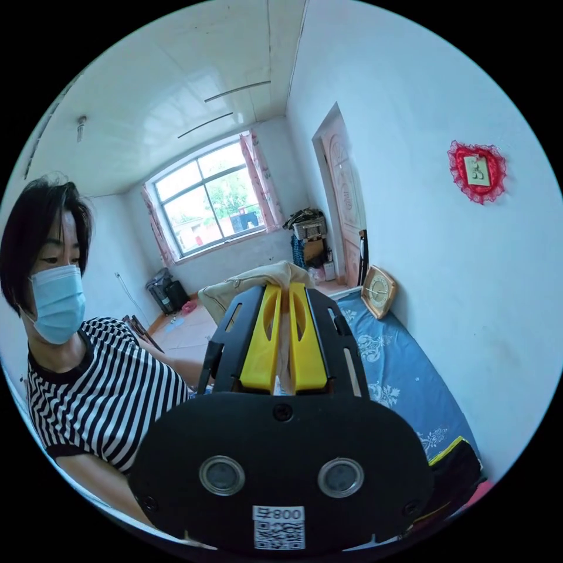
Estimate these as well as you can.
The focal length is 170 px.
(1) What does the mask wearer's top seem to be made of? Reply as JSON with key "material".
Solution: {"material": "fabric"}
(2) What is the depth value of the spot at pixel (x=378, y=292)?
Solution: Roughly 1.31 meters
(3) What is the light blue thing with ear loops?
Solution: It is a face mask worn by the person on the left.
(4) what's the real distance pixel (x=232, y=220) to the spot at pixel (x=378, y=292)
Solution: Roughly 3.42 meters
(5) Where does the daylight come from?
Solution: the window at the back
